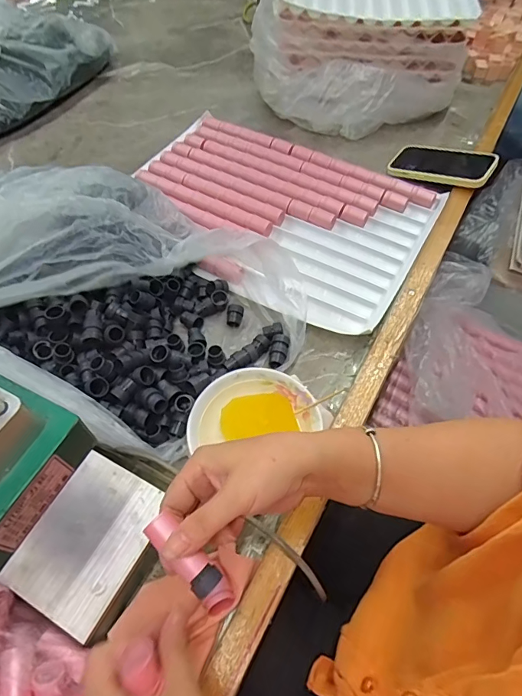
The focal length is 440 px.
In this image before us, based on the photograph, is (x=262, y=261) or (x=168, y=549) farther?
(x=262, y=261)

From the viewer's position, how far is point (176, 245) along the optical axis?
18.64 inches

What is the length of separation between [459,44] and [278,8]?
29.6 cm

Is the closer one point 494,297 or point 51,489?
point 51,489

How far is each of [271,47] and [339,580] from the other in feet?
2.65

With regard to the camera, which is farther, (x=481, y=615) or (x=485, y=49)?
(x=485, y=49)

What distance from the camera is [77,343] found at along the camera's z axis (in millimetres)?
473

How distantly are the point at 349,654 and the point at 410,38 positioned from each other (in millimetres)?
846

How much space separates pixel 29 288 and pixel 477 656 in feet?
1.57

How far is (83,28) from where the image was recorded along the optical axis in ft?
2.93

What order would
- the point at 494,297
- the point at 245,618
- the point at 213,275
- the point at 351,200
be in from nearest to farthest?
the point at 245,618 < the point at 213,275 < the point at 351,200 < the point at 494,297

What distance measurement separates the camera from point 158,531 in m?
0.29

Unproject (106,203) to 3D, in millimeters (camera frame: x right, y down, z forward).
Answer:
(-159, -149, 448)

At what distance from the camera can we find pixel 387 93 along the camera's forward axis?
70.5 centimetres

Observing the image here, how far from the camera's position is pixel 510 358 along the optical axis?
0.79 metres

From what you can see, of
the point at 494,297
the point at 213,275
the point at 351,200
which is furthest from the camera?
the point at 494,297

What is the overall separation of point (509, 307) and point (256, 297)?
23.02 inches

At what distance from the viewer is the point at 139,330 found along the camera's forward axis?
0.49m

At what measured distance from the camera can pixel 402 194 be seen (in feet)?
2.13

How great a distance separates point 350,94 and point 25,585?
31.20 inches

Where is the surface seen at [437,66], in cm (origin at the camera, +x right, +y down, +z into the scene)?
(29.7, -47.4, 73.4)

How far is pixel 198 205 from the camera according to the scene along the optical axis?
2.100 ft

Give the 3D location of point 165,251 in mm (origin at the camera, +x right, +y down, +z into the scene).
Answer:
(-103, -104, 470)
